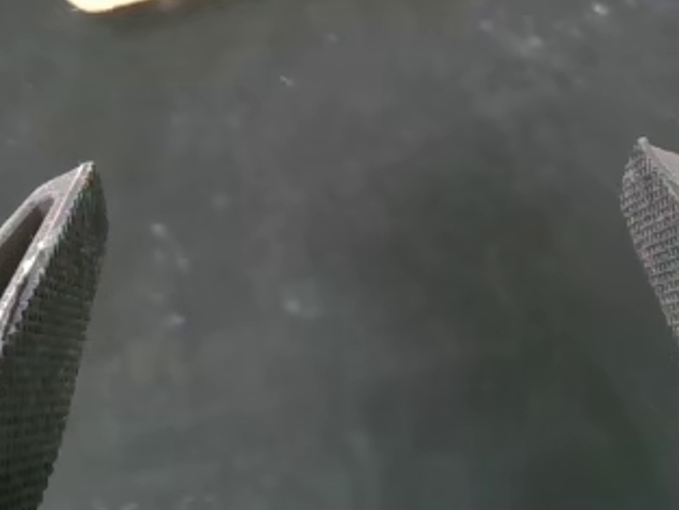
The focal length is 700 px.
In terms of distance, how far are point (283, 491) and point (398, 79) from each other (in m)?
0.260

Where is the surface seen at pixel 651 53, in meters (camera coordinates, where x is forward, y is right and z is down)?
(0.451, 0.201, -0.131)

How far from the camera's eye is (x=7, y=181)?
1.450 ft

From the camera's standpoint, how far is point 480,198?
42.2 centimetres

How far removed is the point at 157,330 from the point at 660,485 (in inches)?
10.85

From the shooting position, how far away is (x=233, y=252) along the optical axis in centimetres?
41.6

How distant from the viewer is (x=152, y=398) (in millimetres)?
388

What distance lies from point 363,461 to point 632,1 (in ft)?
1.134

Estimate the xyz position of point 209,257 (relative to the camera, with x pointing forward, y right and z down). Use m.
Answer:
(0.417, -0.078, 0.001)

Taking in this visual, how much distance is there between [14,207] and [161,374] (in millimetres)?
151

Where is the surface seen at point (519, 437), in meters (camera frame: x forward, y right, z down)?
(0.374, 0.092, 0.093)

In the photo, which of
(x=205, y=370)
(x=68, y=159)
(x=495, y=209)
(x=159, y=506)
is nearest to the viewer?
(x=159, y=506)

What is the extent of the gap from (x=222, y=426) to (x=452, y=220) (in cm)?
17.5

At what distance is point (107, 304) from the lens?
1.341 ft

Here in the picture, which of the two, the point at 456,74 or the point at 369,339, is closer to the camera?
the point at 369,339

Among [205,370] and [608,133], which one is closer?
[205,370]

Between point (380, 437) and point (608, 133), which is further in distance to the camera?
point (608, 133)

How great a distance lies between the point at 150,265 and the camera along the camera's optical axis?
1.365ft

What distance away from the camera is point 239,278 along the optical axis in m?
0.410

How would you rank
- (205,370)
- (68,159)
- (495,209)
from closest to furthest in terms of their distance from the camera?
(205,370) → (495,209) → (68,159)

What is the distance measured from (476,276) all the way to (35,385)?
0.334 meters

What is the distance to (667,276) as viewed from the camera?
0.377ft

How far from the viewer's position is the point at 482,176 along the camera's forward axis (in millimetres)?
427
